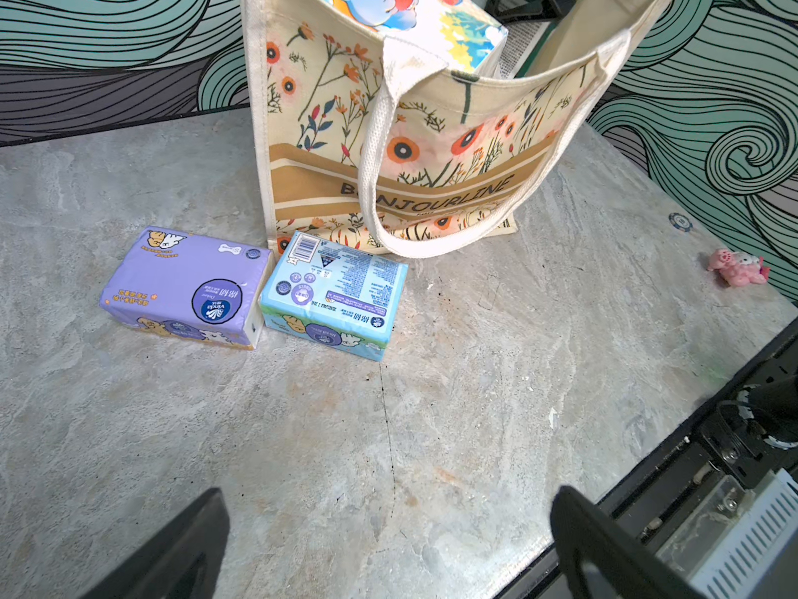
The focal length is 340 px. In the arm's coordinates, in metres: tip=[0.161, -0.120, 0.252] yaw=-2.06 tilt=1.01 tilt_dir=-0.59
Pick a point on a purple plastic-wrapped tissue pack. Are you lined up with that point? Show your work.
Purple plastic-wrapped tissue pack: at (184, 285)
Where the gripper would land if it went straight down: (349, 512)
Offset right in the image ~ -0.176 m
Offset up in the image ~ 0.182 m
Image right, in the arm's axes = (cos(yaw), sin(yaw)) = (cos(-2.06), sin(-2.06)) = (-0.470, -0.883)
Image up, in the arm's axes = (-sin(yaw), cos(yaw)) = (0.883, -0.470)
Move = offset right * image right + offset up * image up = -0.176 * (-0.470, -0.883) + 0.182 * (0.883, -0.470) = (0.243, 0.070) m
New position = tip + move = (0.161, -0.120) + (0.243, 0.070) = (0.404, -0.050) m
Length of the move = sqrt(0.243**2 + 0.070**2) = 0.253 m
Lined up (within 0.02 m)? 0.253 >= 0.02, so no
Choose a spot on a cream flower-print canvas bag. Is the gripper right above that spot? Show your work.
Cream flower-print canvas bag: at (404, 150)
Where the gripper would land if it went straight down: (349, 512)
Offset right in the image ~ 0.025 m
Offset up in the image ~ 0.253 m
Image right, in the arm's axes = (cos(yaw), sin(yaw)) = (cos(-2.06), sin(-2.06)) = (-0.470, -0.883)
Image up, in the arm's axes = (-sin(yaw), cos(yaw)) = (0.883, -0.470)
Move = offset right * image right + offset up * image up = 0.025 * (-0.470, -0.883) + 0.253 * (0.883, -0.470) = (0.212, -0.141) m
New position = tip + move = (0.161, -0.120) + (0.212, -0.141) = (0.373, -0.261) m
Length of the move = sqrt(0.212**2 + (-0.141)**2) = 0.255 m
Lined up (within 0.02 m)? 0.255 >= 0.02, so no
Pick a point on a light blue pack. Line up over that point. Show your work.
Light blue pack: at (334, 288)
Where the gripper would land if it went straight down: (349, 512)
Offset right in the image ~ -0.029 m
Offset up in the image ~ 0.191 m
Image right, in the arm's axes = (cos(yaw), sin(yaw)) = (cos(-2.06), sin(-2.06)) = (-0.470, -0.883)
Image up, in the arm's axes = (-sin(yaw), cos(yaw)) = (0.883, -0.470)
Move = offset right * image right + offset up * image up = -0.029 * (-0.470, -0.883) + 0.191 * (0.883, -0.470) = (0.182, -0.064) m
New position = tip + move = (0.161, -0.120) + (0.182, -0.064) = (0.343, -0.184) m
Length of the move = sqrt(0.182**2 + (-0.064)**2) = 0.193 m
Already lined up (within 0.02 m)? 0.193 >= 0.02, so no
